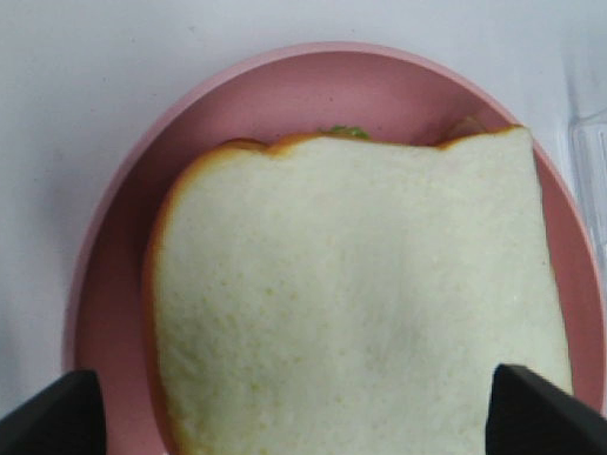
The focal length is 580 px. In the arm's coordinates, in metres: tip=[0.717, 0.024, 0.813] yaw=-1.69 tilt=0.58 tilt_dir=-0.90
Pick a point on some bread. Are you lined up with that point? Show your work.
Bread: pixel (342, 287)
Spot straight below the gripper: (217, 372)
Error right in the picture: about 0.040 m
Error up in the picture: about 0.025 m
Picture right, in the arm's axes = (cos(yaw), sin(yaw)) = (cos(-1.69), sin(-1.69)) = (-0.119, -0.993)
Picture up, in the arm's axes = (-sin(yaw), cos(yaw)) = (0.993, -0.119)
Move = error right * picture right + error up * picture up = 0.040 * (-0.119, -0.993) + 0.025 * (0.993, -0.119) = (0.020, -0.043) m
Target = tip + move = (0.717, 0.024) + (0.020, -0.043) = (0.737, -0.019) m
Distance to move = sqrt(0.020^2 + (-0.043)^2) = 0.047 m
Lined up (within 0.02 m)? 0.047 >= 0.02, so no
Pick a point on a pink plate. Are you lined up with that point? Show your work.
Pink plate: pixel (400, 96)
Spot straight below the gripper: (217, 372)
Error right in the picture: about 0.075 m
Error up in the picture: about 0.097 m
Picture right, in the arm's axes = (cos(yaw), sin(yaw)) = (cos(-1.69), sin(-1.69)) = (-0.119, -0.993)
Picture up, in the arm's axes = (-sin(yaw), cos(yaw)) = (0.993, -0.119)
Move = error right * picture right + error up * picture up = 0.075 * (-0.119, -0.993) + 0.097 * (0.993, -0.119) = (0.087, -0.086) m
Target = tip + move = (0.717, 0.024) + (0.087, -0.086) = (0.804, -0.062) m
Distance to move = sqrt(0.087^2 + (-0.086)^2) = 0.122 m
Lined up (within 0.02 m)? 0.122 >= 0.02, so no
